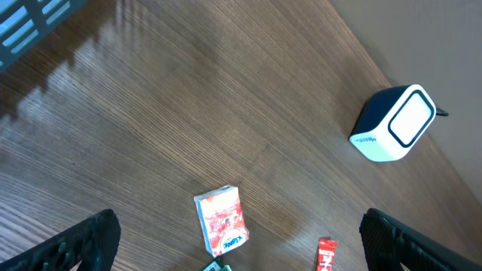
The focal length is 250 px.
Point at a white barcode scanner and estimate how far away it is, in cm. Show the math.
Location: (399, 111)
Endpoints: (370, 98), (413, 143)
Size in pixels = sqrt((413 - 370)^2 + (143 - 98)^2) = 62 px
Real size: about 10.6 cm
Distance from the camera = focal length * real size / size in pixels = 250 * 10.6 / 62 = 42.7 cm
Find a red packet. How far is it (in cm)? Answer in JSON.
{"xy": [327, 248], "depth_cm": 40.8}
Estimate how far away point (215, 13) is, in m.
0.333
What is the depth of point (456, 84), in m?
0.450
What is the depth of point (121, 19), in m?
0.279
